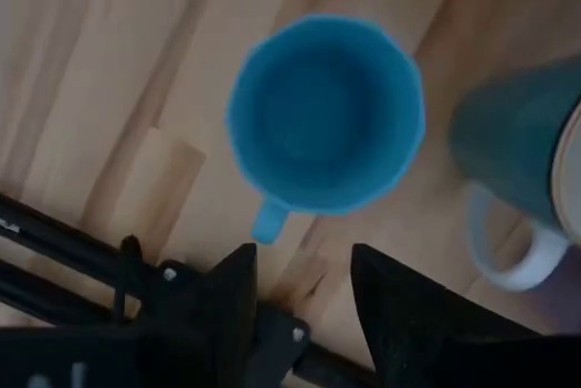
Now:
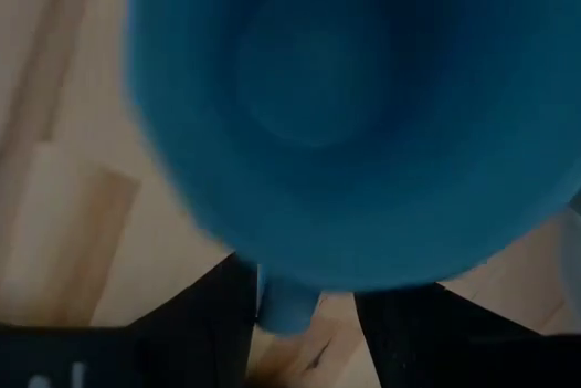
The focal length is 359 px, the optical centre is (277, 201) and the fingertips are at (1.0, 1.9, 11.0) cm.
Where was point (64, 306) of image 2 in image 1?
[148, 235]
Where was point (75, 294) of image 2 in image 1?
[156, 227]
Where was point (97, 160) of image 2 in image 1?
[183, 139]
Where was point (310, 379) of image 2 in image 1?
[310, 303]
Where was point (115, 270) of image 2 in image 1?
[184, 211]
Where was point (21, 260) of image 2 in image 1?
[126, 203]
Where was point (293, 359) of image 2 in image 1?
[298, 286]
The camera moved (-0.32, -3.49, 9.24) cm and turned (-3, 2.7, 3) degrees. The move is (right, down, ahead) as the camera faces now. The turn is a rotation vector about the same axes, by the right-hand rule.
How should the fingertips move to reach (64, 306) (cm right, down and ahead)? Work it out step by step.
In image 1: (148, 235)
Lens distortion: small
Without the rotation = (148, 235) rotated by (3, -2.7, -3) degrees = (131, 224)
Shift in y = 224 - 306 = -82 px
Pixels from centre = 224 - 201 = 23 px
Depth = (focal length × move down - pixels from centre × move ahead) / shift = (359 × (-3.49) - 23 × 9.24) / (-82) = (-1252.91 - 212.52) / (-82) = -1465.43 / (-82) = 17.9 cm
Right of the camera ≈ -10.8 cm
Down from the camera ≈ 5.3 cm
From the fingertips = (right, down, depth) - fingertips = (-10.8, 5.3, 17.9) - (1.0, 1.9, 11.0) = (-11.8, 3.4, 6.9) cm
Between the fingers? no
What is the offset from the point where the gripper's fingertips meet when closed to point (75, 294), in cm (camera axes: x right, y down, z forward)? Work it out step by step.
In image 1: (156, 227)
Lens distortion: small
Without the rotation = (156, 227) rotated by (3, -2.7, -3) degrees = (138, 215)
Shift in y = 215 - 294 = -79 px
Pixels from centre = 215 - 201 = 14 px
Depth = (focal length × move down - pixels from centre × move ahead) / shift = (359 × (-3.49) - 14 × 9.24) / (-79) = (-1252.91 - 129.36) / (-79) = -1382.27 / (-79) = 17.5 cm
Right of the camera ≈ -10.0 cm
Down from the camera ≈ 4.6 cm
From the fingertips = (right, down, depth) - fingertips = (-10.0, 4.6, 17.5) - (1.0, 1.9, 11.0) = (-11.0, 2.7, 6.5) cm
Between the fingers? no
